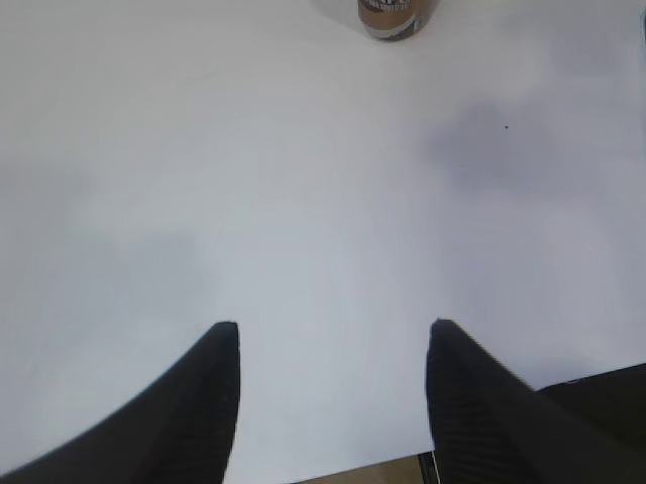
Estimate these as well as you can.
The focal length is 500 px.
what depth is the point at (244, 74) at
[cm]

The camera is 42 cm from the point at (244, 74).

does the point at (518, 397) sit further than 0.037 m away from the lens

Yep

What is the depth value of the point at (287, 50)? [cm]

Its depth is about 42 cm.

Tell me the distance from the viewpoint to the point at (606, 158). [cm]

Close to 38 cm.

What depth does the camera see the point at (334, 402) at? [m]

It's about 0.37 m away.

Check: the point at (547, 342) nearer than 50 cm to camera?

Yep

